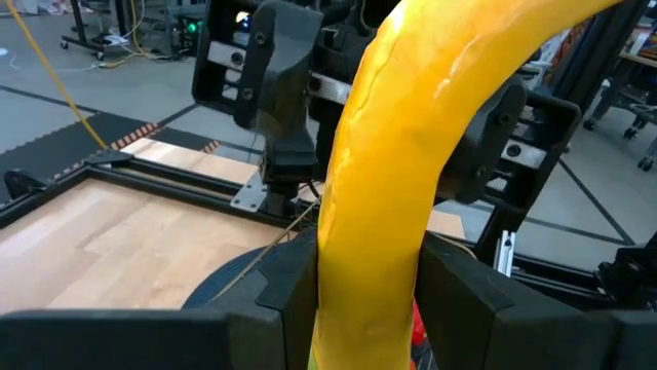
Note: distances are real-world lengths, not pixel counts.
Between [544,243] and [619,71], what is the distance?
3.290 metres

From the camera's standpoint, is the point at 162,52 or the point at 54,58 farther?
the point at 162,52

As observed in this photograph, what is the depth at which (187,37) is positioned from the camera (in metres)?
4.316

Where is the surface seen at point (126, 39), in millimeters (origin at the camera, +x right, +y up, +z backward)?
(-2481, 1798, -3992)

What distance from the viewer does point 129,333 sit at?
0.116ft

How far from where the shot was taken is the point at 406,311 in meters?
0.092

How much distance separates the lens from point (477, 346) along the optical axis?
0.063 m

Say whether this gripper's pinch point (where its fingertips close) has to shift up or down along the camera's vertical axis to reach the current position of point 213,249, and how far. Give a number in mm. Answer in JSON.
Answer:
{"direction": "down", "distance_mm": 76}

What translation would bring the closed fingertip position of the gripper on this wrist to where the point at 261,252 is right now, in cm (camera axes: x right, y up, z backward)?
(-12.0, -8.2, -41.4)

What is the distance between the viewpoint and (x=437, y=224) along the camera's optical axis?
0.664 m

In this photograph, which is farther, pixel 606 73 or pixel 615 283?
pixel 615 283

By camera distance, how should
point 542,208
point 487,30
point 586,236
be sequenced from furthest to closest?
point 542,208, point 586,236, point 487,30

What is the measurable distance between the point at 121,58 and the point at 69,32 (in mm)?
1178

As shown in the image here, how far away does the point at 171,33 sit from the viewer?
4.193m

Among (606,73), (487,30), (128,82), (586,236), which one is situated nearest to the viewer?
(487,30)

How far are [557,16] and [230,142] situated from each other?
2684mm

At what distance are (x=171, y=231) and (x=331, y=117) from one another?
0.457m

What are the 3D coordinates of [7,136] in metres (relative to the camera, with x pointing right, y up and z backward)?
(-2.105, 0.336, -2.142)

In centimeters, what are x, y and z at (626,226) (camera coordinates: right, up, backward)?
(222.6, -29.1, -247.7)

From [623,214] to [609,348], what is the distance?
3470mm

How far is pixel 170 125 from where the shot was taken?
8.721 feet

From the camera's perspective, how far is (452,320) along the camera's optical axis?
0.241 feet

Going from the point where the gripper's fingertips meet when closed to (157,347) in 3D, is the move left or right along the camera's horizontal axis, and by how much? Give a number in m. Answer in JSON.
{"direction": "left", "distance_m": 0.029}

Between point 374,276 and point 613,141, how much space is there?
553.1cm

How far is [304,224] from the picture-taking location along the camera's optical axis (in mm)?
581

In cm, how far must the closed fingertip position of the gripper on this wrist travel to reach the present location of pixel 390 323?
2.6

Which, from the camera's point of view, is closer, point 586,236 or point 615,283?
point 615,283
